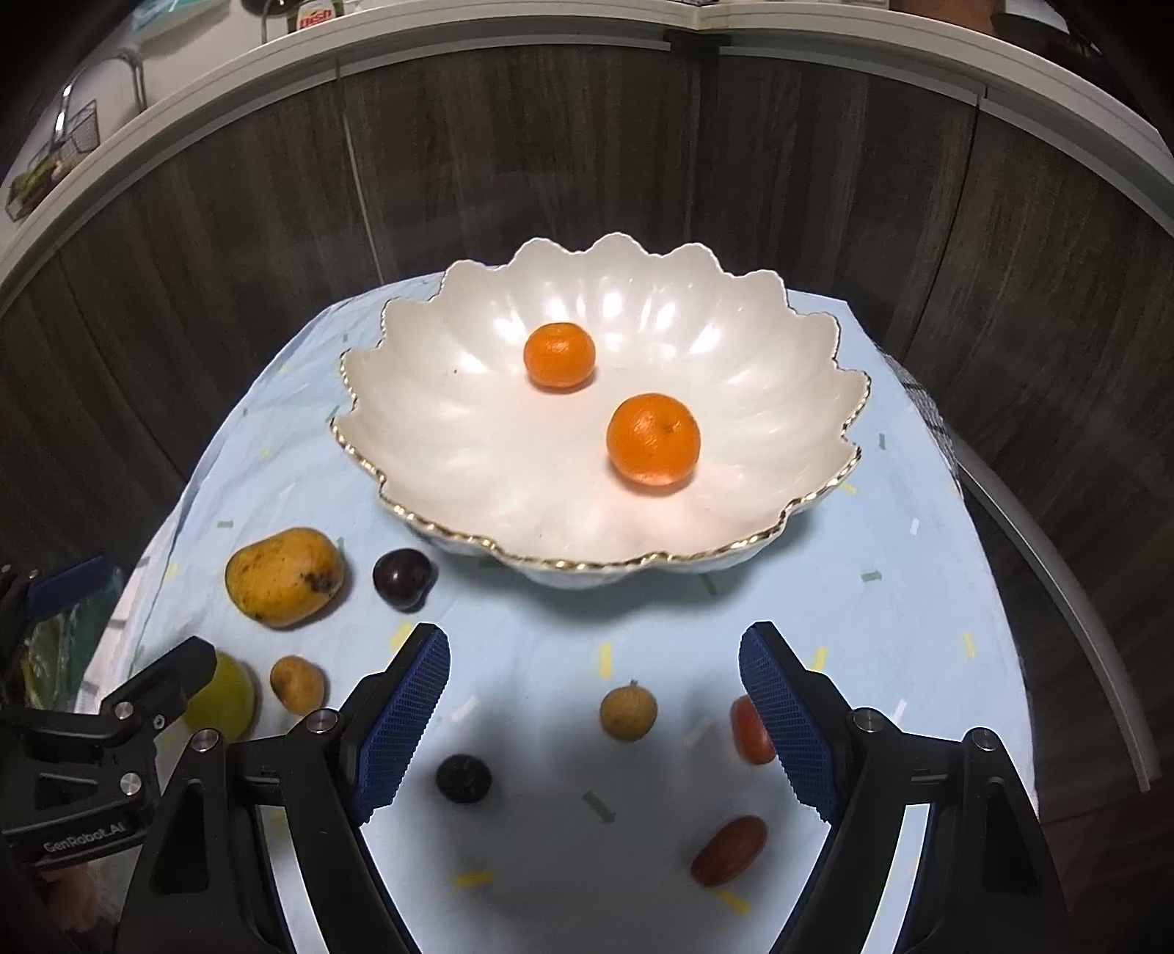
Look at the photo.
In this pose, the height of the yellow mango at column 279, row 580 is 3.6 cm.
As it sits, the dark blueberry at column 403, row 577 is 2.1 cm tall.
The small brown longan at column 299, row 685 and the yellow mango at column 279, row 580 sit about 5.0 cm from each other.
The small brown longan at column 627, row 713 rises 1.8 cm from the table.
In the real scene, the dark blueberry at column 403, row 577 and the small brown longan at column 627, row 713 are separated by 11.3 cm, point to point.
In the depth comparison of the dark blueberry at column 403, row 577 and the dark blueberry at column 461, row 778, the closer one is the dark blueberry at column 461, row 778.
